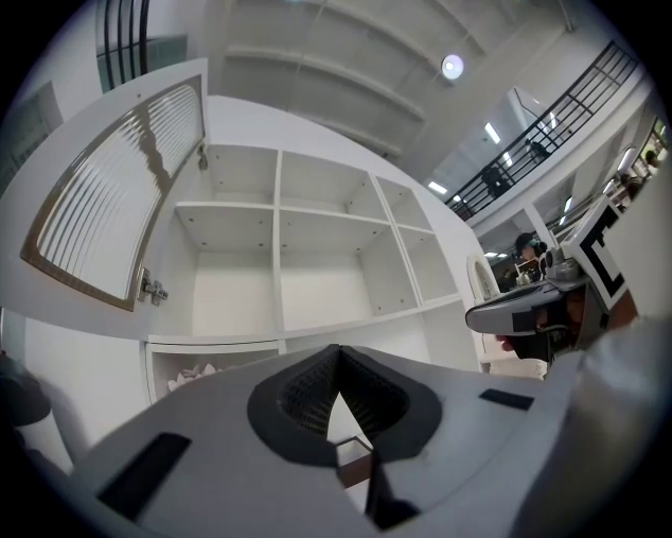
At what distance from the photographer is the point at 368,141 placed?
3654 mm

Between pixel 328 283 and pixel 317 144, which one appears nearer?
pixel 328 283

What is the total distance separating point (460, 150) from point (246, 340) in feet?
18.576

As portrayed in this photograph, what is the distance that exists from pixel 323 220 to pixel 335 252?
0.740 feet

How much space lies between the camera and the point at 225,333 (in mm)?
425

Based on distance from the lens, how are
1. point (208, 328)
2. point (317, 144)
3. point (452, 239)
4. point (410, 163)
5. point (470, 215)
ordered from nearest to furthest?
point (208, 328) → point (317, 144) → point (452, 239) → point (470, 215) → point (410, 163)

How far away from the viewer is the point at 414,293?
1.519 ft

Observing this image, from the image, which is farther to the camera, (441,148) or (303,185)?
(441,148)

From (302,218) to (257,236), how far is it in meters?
0.169

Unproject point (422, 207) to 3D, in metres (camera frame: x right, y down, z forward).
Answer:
(0.442, -0.315, 0.730)

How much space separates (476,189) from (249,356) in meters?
4.931

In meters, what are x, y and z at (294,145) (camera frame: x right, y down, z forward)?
(-0.298, -0.873, 0.949)

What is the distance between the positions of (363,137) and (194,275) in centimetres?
484.9

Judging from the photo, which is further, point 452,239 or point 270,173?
point 452,239

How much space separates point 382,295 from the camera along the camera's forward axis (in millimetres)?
602

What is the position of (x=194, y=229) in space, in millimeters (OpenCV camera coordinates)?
(-420, -116, 377)

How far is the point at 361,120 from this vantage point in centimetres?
308.3

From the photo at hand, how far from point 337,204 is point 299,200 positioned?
8.30 inches

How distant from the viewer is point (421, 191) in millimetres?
1451

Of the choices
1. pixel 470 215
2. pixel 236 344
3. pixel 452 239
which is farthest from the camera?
pixel 470 215

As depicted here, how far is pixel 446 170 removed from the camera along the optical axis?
3.779 m

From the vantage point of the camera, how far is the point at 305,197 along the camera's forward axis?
2.481 feet

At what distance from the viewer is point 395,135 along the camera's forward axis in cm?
347.7
